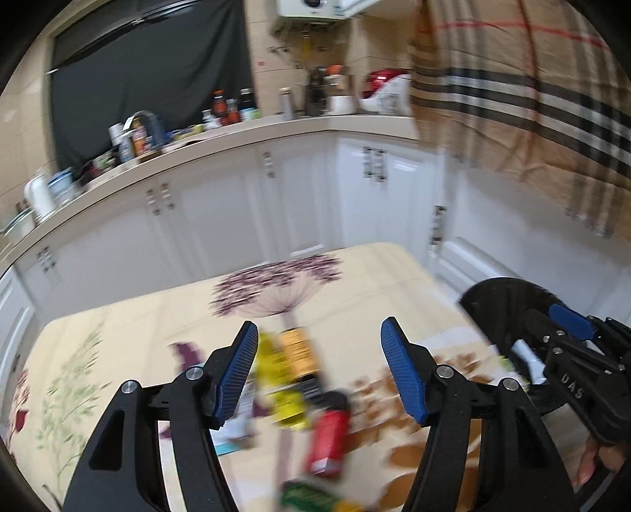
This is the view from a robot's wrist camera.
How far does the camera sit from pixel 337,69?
roughly 1.098 meters
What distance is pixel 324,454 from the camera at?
roughly 0.123 meters
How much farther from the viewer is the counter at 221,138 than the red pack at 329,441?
roughly 0.660 meters
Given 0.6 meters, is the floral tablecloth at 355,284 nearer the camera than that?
yes
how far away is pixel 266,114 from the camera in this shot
roughly 1.285 meters
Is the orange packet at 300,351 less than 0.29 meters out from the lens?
yes
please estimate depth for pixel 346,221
roughly 1.203 meters
